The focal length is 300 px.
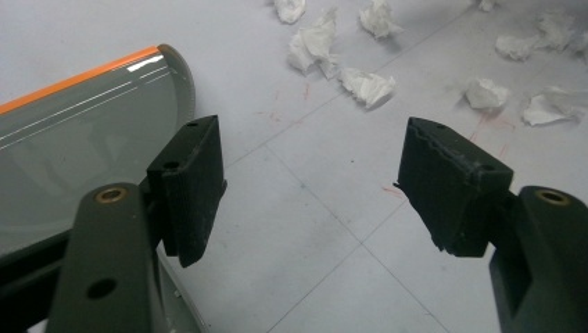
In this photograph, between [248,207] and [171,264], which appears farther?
[248,207]

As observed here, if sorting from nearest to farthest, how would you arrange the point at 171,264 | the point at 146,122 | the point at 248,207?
the point at 171,264, the point at 248,207, the point at 146,122

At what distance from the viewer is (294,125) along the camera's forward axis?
0.221m

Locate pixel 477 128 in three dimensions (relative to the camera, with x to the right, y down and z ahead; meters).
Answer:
(0.138, -0.029, 0.226)

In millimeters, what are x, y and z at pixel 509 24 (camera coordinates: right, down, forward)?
(215, -142, 298)

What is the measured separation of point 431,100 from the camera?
0.785ft

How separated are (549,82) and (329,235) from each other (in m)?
0.240

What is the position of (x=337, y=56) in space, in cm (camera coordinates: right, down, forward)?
(3.8, -9.7, 26.3)

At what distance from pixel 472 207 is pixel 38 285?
102mm

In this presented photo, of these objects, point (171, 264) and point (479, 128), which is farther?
point (479, 128)

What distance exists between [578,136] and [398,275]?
0.185 metres

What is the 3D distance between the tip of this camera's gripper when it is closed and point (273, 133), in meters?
0.112

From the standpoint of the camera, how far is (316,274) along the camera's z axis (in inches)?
6.58

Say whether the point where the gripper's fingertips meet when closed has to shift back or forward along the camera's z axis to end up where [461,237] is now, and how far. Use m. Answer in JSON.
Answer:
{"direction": "back", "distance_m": 0.027}

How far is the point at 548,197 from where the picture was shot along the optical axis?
0.240 ft

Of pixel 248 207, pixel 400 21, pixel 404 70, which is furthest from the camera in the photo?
pixel 400 21

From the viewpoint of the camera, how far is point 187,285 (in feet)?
0.530

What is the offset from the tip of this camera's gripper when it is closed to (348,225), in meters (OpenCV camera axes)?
(0.028, 0.040, 0.075)

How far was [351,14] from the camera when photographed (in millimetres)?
296

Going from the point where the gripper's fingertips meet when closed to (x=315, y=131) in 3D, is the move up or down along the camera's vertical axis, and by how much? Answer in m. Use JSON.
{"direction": "up", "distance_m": 0.021}

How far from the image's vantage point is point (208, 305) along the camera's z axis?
0.156m

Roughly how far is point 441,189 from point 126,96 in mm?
228

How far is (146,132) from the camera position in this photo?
8.32 inches

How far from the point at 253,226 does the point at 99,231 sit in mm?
119

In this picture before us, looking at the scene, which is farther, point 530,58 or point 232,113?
point 530,58

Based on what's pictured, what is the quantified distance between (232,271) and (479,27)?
31.8cm

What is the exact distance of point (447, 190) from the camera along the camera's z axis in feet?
0.276
